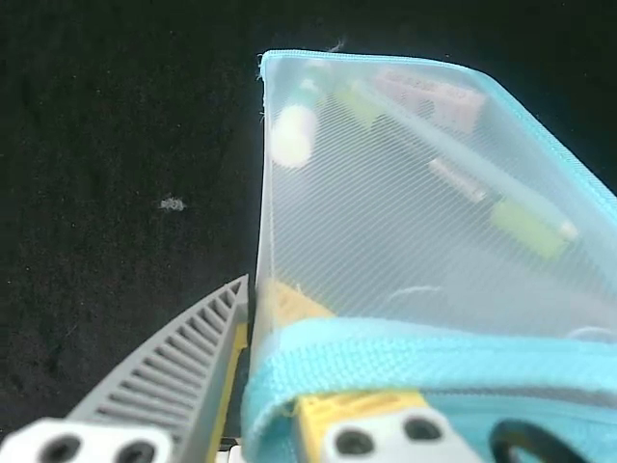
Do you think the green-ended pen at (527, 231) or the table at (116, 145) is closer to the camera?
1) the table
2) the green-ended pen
2
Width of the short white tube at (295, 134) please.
2.2 cm
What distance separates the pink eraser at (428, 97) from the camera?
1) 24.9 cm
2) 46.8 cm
1
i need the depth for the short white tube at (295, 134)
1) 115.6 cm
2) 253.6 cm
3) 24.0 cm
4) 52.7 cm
3
